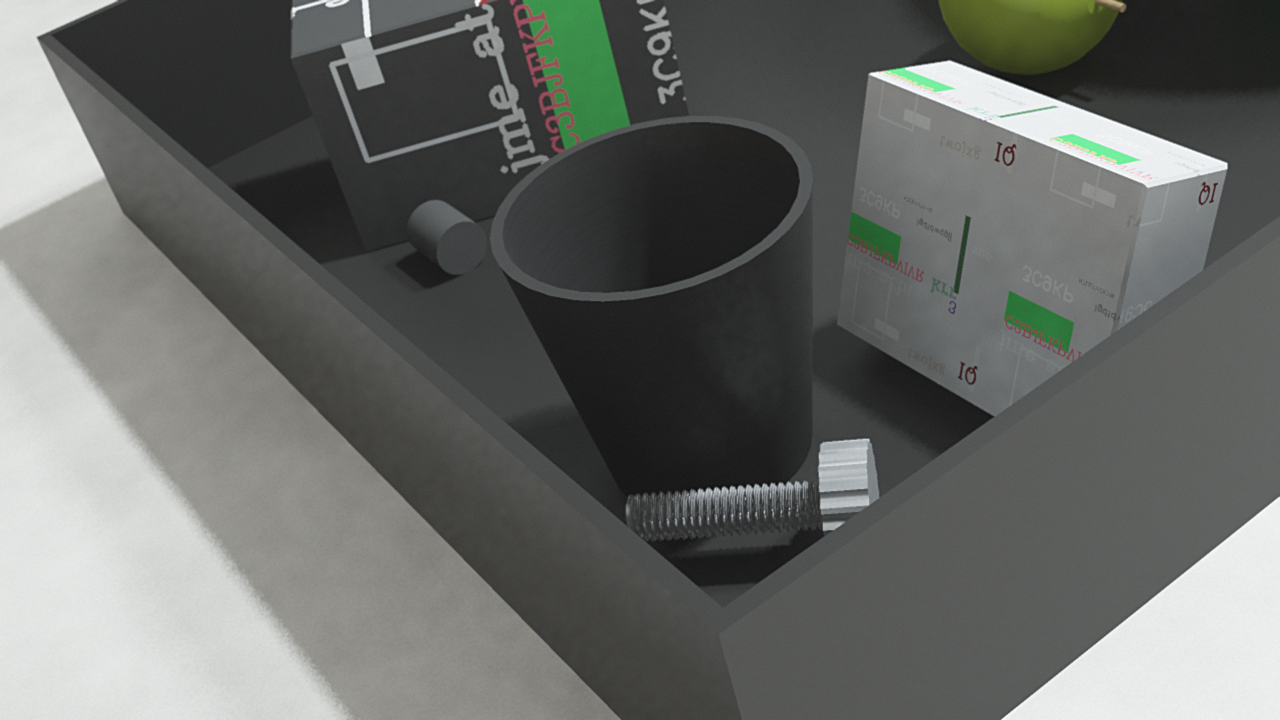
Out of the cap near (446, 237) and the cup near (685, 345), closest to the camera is the cup.
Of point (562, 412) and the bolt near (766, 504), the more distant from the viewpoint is point (562, 412).
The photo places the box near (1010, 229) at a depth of 36.4 cm.
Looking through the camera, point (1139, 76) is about 50.8 cm away.
